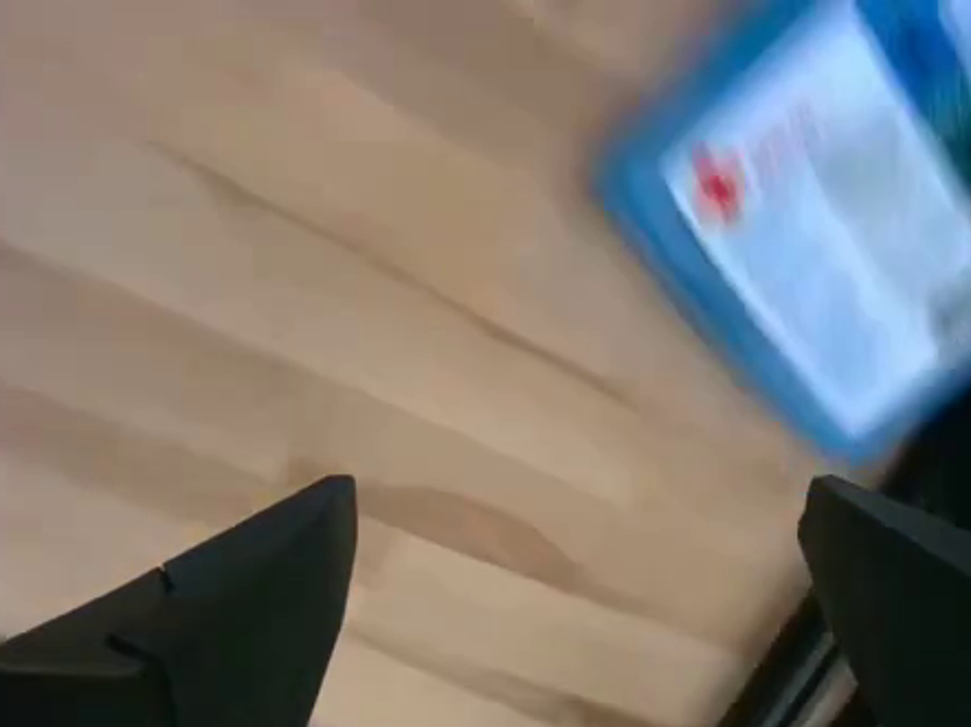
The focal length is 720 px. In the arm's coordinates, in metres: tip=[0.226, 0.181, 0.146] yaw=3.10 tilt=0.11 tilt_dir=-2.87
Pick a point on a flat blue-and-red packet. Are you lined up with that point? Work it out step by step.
Flat blue-and-red packet: pixel (908, 209)
Where the gripper would land: (512, 299)
Gap right in the image ≈ 0.126 m
Gap up in the image ≈ 0.036 m
Image right, in the arm's axes = (cos(yaw), sin(yaw)) = (cos(3.10), sin(3.10)) = (-0.999, 0.042)
Image up, in the arm's axes = (-sin(yaw), cos(yaw)) = (-0.042, -0.999)
Move = gap right · image right + gap up · image up = 0.126 · (-0.999, 0.042) + 0.036 · (-0.042, -0.999) = (-0.127, -0.031) m
Target = tip + move = (0.226, 0.181) + (-0.127, -0.031) = (0.099, 0.150) m
Distance to move = √((-0.127)² + (-0.031)²) = 0.131 m
Lined up (within 0.02 m)? 0.131 ≥ 0.02, so no
